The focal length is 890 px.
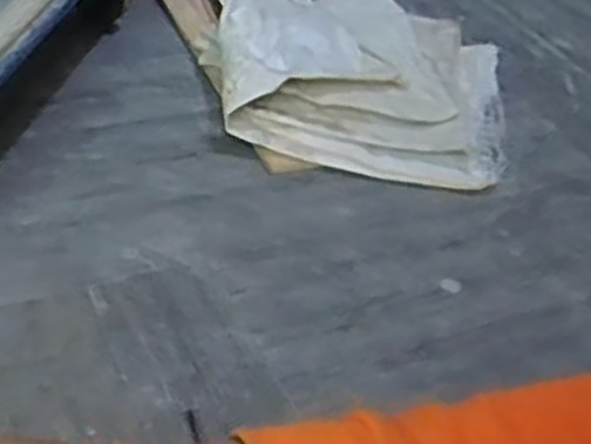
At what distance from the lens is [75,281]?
3.255 ft

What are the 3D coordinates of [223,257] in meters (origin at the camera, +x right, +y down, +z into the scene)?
(-0.087, 0.043, 1.073)

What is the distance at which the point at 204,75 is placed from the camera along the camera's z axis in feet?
4.46

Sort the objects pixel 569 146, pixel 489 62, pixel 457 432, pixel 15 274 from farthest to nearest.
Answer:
1. pixel 489 62
2. pixel 569 146
3. pixel 15 274
4. pixel 457 432

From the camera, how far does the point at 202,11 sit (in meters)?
1.45

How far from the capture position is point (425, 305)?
1.07 metres

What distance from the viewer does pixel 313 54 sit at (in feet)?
4.33

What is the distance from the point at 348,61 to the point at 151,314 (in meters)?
0.54

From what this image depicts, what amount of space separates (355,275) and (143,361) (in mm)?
286

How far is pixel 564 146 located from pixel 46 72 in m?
0.75

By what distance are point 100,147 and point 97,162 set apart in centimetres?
4.6

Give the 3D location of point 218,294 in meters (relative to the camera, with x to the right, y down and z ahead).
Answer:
(-0.089, 0.083, 1.029)

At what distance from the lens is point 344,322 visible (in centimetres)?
102.1

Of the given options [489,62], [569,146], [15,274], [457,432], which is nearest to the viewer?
[457,432]

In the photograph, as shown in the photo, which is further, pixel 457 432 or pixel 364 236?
pixel 364 236

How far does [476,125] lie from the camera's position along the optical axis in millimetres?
1318

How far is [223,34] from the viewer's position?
1331 millimetres

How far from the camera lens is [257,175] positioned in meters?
1.19

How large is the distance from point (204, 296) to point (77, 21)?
541mm

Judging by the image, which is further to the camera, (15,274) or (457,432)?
(15,274)

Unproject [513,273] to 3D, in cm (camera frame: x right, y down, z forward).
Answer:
(26.1, 6.2, 114.2)

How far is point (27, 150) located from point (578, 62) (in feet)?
2.97

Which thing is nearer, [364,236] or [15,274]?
[15,274]
